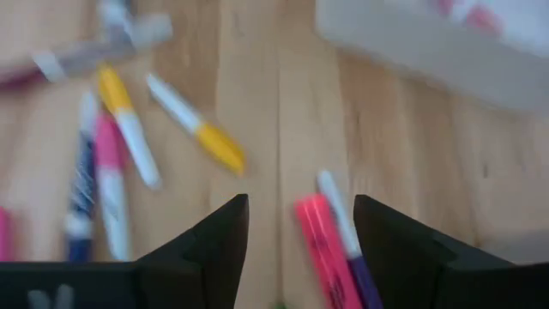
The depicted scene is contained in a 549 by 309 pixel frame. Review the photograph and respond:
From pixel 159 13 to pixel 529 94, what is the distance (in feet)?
0.87

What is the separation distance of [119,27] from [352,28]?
0.538ft

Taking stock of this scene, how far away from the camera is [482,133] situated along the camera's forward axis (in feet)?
0.63

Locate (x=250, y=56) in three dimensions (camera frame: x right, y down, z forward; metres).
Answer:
(-0.018, -0.071, 0.199)

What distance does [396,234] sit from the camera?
0.245 ft

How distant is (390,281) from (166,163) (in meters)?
0.14

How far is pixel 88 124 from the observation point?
0.564 ft

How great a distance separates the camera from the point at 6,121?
0.580 ft

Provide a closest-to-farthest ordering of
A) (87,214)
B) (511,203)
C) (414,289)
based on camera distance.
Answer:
(414,289) < (87,214) < (511,203)

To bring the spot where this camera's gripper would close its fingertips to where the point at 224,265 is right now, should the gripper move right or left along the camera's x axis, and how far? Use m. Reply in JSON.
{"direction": "left", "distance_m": 0.024}

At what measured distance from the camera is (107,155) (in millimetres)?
165

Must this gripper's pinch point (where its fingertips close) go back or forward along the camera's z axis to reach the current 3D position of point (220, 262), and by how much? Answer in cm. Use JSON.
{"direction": "back", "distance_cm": 3.9}

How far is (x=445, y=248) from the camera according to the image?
0.210 feet

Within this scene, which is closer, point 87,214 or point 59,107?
point 87,214

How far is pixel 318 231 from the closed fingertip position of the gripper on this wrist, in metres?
0.05

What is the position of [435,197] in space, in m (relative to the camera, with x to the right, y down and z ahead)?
(0.101, 0.027, 0.177)

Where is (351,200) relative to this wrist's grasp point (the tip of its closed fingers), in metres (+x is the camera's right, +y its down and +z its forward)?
(0.036, 0.009, 0.064)

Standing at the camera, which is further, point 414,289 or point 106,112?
point 106,112

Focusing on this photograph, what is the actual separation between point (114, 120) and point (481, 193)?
0.24 metres

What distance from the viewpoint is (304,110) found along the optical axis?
18.9cm

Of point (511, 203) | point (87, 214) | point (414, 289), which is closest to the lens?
point (414, 289)

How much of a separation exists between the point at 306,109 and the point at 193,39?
9.7 centimetres

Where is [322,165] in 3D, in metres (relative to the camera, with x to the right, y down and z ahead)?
(0.030, 0.006, 0.179)

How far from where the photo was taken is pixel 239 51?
0.20 m

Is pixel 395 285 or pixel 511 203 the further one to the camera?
pixel 511 203

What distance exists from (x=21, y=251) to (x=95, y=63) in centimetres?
12.5

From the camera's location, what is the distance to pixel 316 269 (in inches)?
6.33
